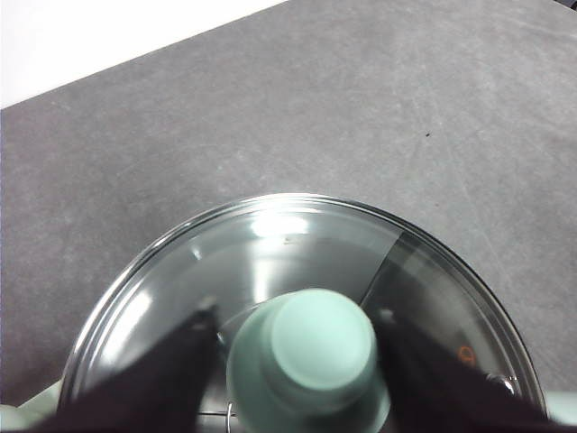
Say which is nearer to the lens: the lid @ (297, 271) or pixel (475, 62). The lid @ (297, 271) is nearer.
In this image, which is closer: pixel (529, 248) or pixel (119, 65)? Pixel (529, 248) is closest.
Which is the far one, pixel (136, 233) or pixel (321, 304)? Pixel (136, 233).
